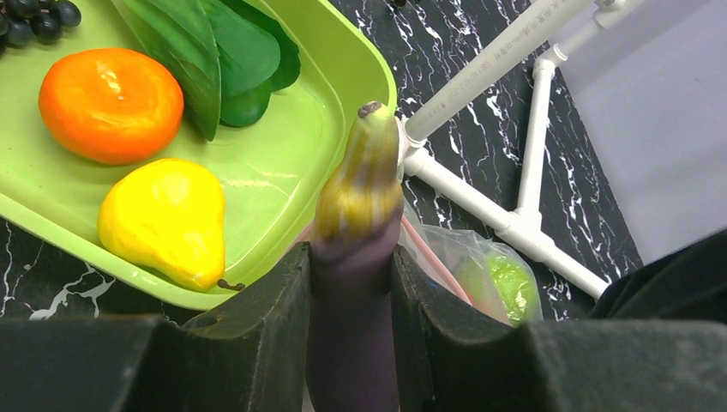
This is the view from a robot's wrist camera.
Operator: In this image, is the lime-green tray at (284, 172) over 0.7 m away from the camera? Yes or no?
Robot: no
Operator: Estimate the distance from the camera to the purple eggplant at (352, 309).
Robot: 0.130 m
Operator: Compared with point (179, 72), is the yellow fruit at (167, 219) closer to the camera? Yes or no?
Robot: yes
